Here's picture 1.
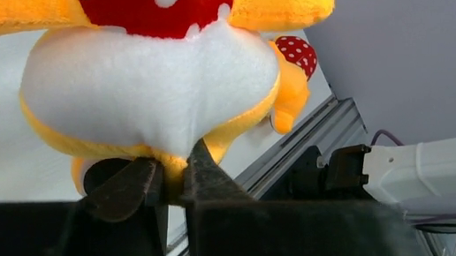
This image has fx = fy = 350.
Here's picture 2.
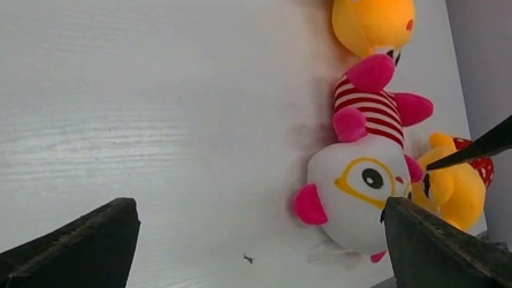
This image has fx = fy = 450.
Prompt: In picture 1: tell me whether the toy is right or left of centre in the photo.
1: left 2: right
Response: 1

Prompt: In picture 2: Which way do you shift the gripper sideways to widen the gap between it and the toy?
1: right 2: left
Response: 2

